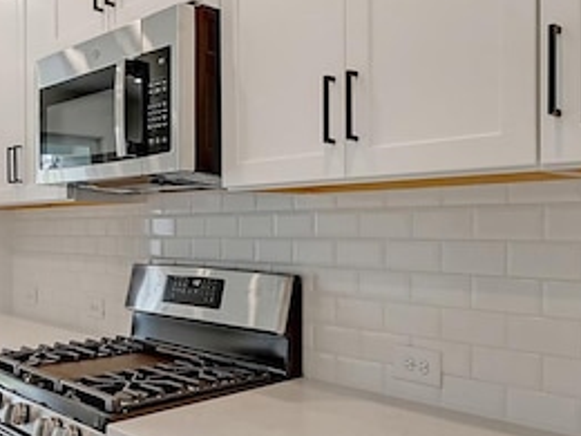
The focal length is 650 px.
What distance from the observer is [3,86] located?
2.63 m

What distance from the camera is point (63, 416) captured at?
5.03 ft

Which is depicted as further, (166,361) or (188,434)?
(166,361)

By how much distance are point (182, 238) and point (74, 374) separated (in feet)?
2.17

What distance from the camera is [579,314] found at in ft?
4.73

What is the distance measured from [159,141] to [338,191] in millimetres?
503

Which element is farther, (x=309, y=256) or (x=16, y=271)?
(x=16, y=271)

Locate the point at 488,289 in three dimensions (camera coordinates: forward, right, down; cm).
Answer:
(157, 44, 16)

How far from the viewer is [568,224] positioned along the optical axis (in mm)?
1459

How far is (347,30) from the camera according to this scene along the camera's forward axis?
143 centimetres

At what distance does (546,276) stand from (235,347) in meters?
0.92

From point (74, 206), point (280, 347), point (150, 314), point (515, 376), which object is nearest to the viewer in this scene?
point (515, 376)

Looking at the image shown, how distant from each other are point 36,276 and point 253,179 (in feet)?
6.27

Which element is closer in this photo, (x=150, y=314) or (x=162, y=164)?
(x=162, y=164)

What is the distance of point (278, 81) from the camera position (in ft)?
5.14

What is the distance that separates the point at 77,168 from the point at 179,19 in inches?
24.4

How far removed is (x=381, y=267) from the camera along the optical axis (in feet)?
5.75

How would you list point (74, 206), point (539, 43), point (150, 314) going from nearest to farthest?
1. point (539, 43)
2. point (150, 314)
3. point (74, 206)

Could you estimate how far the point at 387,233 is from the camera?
5.72 ft

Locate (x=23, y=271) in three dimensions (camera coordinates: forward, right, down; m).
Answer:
(3.20, -1.39, 0.28)

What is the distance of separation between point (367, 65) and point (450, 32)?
0.18 m

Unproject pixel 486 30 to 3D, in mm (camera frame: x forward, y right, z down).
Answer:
(1241, 339, -336)

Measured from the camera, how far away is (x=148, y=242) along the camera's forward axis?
96.3 inches
